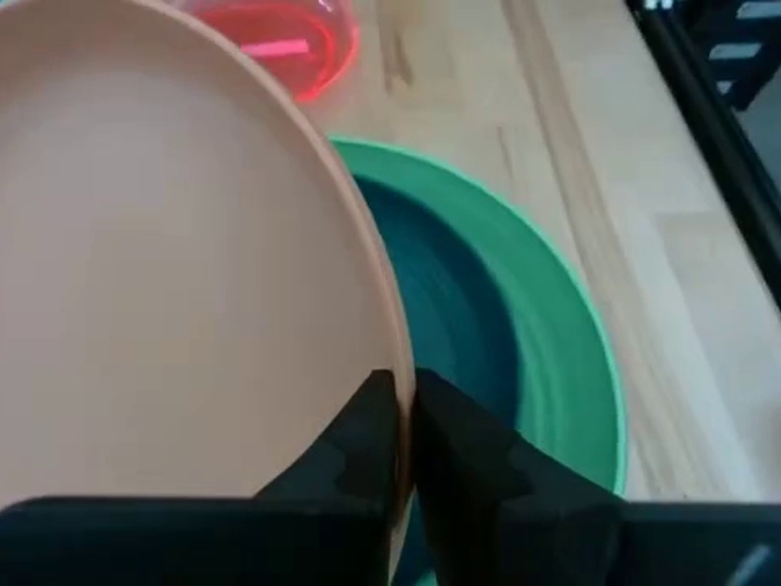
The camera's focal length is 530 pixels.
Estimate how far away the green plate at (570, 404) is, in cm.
22.7
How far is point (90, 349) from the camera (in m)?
0.15
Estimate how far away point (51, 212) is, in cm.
14.7
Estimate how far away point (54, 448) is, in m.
0.15
